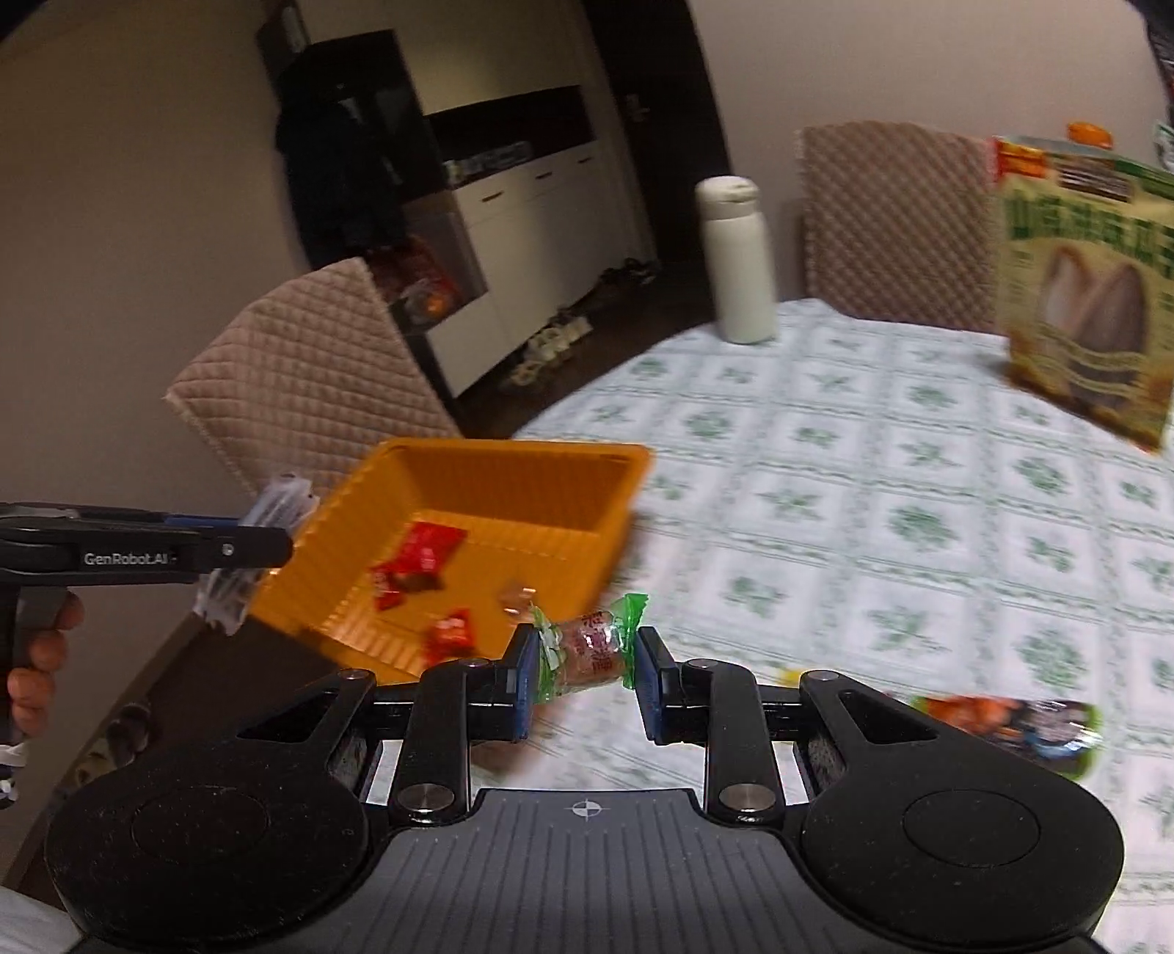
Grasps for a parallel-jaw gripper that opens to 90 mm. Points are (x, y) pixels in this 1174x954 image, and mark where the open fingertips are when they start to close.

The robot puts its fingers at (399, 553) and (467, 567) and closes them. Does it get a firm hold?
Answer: Yes

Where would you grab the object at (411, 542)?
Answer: [[371, 584], [455, 560]]

